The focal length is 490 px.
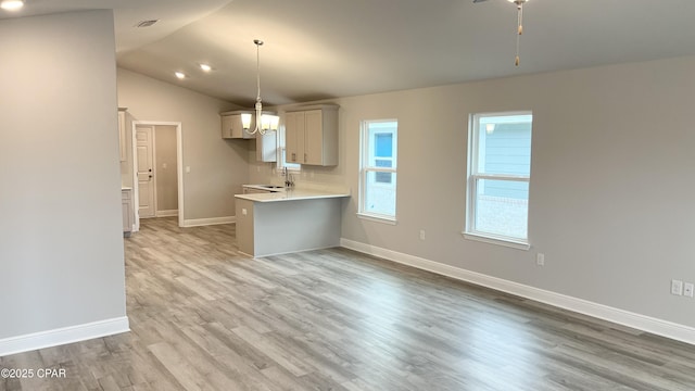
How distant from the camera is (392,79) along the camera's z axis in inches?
237

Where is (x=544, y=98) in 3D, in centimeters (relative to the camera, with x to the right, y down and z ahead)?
(194, -96, 480)

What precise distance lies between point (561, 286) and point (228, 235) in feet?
18.7

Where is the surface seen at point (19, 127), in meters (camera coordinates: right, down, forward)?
(-2.40, -0.50, 3.56)

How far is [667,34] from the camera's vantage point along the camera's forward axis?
3580 mm

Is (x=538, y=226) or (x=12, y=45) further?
(x=538, y=226)

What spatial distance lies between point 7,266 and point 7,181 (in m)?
0.62

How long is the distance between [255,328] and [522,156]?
321 centimetres

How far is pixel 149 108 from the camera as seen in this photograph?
895 centimetres

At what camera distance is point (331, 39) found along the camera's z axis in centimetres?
509

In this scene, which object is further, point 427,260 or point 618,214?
point 427,260

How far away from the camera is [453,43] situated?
454cm

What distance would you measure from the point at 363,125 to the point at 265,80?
1.67m

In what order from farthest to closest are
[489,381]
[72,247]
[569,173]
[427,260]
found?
[427,260], [569,173], [72,247], [489,381]

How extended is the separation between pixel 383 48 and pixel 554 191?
224 centimetres

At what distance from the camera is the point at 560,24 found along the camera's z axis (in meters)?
3.76

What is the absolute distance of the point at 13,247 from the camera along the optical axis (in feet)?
11.8

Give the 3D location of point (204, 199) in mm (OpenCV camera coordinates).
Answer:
(-2842, 76, 9719)

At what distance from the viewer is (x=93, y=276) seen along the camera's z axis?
12.8 ft

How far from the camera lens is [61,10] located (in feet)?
11.5

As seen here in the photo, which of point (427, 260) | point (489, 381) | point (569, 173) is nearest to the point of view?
point (489, 381)

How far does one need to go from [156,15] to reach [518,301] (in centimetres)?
449

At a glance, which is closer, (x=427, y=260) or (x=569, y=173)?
(x=569, y=173)
